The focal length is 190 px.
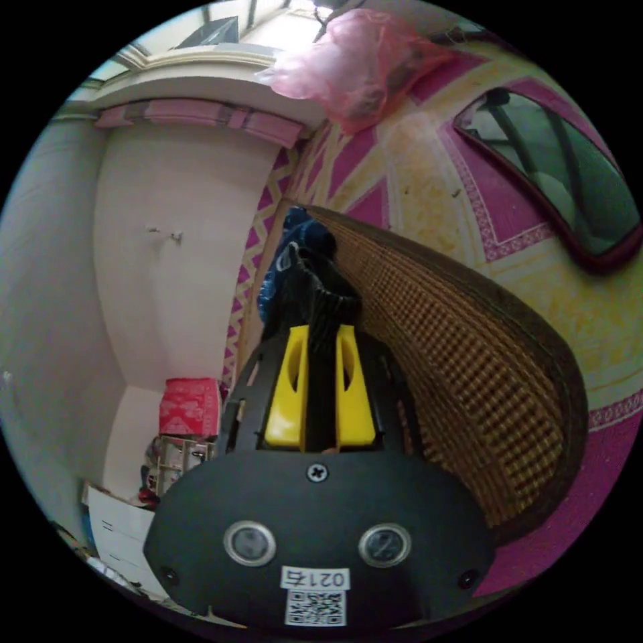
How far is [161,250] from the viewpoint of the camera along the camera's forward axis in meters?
1.389

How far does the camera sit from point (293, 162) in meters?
1.240

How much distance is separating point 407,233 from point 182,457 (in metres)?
3.226

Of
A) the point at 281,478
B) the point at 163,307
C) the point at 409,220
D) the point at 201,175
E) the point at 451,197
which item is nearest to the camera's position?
the point at 281,478

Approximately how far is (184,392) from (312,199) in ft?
9.908

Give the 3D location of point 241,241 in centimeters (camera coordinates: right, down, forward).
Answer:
(-77.8, -79.6, 159.8)

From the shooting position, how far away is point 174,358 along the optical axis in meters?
2.165

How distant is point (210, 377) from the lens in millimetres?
2515

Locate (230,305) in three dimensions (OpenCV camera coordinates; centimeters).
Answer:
(-103.3, -22.9, 195.8)

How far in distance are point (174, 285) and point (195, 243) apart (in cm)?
53.9

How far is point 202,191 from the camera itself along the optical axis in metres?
1.225

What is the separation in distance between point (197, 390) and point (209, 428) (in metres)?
0.613

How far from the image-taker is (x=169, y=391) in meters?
2.214

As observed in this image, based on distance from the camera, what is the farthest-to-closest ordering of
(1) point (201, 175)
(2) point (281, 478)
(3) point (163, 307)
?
(3) point (163, 307), (1) point (201, 175), (2) point (281, 478)

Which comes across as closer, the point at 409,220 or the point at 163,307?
the point at 409,220

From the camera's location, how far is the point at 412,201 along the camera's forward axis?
178 millimetres

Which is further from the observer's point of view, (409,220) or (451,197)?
(409,220)

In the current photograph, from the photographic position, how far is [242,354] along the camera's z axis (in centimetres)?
151.1

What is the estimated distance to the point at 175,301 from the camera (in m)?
1.743

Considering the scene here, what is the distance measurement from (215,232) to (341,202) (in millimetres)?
1670

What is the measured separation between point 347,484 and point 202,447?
312.7 centimetres

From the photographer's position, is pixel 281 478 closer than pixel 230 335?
Yes

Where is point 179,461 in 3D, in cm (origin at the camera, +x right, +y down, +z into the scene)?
(-199.6, 187.5, 175.9)
